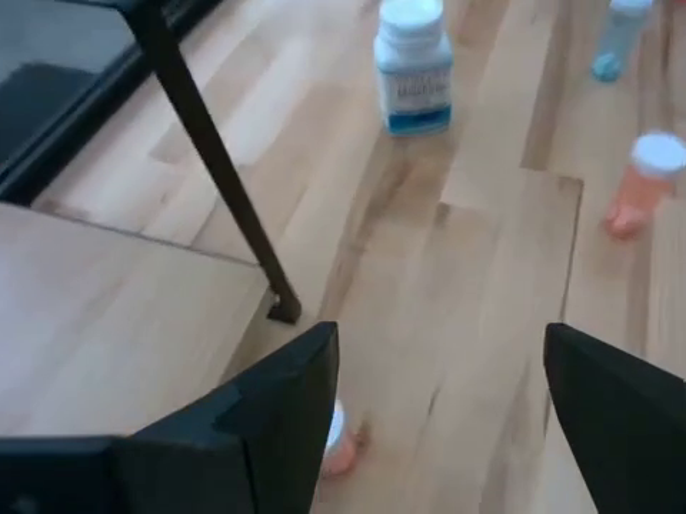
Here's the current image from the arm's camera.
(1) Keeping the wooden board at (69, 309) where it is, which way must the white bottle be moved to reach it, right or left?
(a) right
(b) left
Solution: (b) left
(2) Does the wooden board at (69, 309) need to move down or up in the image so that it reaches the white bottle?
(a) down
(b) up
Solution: (b) up
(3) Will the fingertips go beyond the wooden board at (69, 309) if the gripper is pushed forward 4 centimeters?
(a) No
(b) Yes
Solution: (a) No
